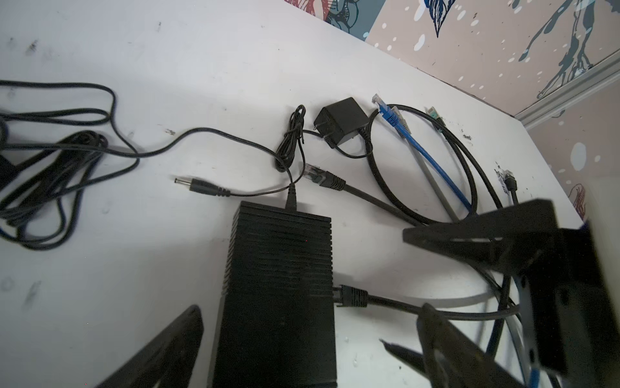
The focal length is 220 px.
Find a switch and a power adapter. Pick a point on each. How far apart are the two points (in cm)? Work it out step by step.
Switch: pixel (278, 285), depth ≈ 12.6 cm
Power adapter: pixel (342, 120), depth ≈ 21.8 cm
Gap in the image plane ≈ 12.7 cm
Depth gap = 21.8 - 12.6 = 9.2 cm
Total distance = √(gap in the image plane² + depth gap²) = √(12.7² + 9.2²) = 15.7 cm
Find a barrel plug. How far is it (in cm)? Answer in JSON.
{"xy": [201, 186], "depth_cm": 15.1}
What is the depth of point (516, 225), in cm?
12.0
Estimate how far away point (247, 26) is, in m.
0.259
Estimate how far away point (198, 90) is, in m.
0.191
